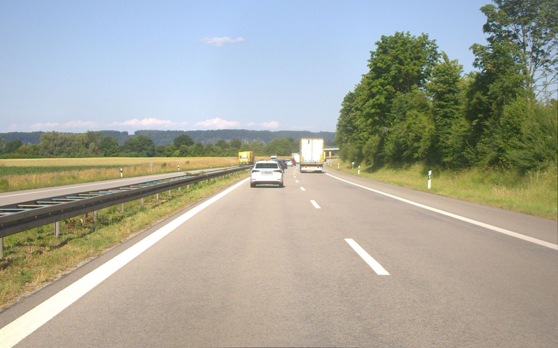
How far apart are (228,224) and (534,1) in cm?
3427

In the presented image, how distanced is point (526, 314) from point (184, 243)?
29.4 ft

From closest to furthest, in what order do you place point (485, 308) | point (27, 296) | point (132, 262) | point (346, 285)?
point (485, 308)
point (27, 296)
point (346, 285)
point (132, 262)

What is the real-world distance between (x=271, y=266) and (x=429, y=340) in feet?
18.9

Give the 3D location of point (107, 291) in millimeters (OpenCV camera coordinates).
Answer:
(-1917, 1368, 11283)

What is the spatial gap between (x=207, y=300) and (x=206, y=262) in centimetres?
379

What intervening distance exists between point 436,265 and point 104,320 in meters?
6.45

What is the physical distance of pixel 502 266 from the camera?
14513 mm

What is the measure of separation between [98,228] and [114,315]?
1101cm

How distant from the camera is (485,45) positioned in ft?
176

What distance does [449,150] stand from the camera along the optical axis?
72665mm

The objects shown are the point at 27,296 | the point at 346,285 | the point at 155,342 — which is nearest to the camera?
the point at 155,342

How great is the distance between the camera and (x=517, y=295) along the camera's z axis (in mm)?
11351

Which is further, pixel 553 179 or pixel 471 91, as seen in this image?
pixel 471 91

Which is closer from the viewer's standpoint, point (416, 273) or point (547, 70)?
point (416, 273)

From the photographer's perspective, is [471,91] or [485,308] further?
[471,91]

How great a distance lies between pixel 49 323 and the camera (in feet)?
30.0

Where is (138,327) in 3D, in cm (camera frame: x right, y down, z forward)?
(-126, 141, 900)

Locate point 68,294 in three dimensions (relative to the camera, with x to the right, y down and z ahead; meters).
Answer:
(-2.32, 1.37, 11.08)

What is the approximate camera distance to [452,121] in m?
67.6

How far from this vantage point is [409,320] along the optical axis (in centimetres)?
951

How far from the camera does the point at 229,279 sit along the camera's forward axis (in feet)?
41.2

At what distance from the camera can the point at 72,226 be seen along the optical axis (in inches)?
798
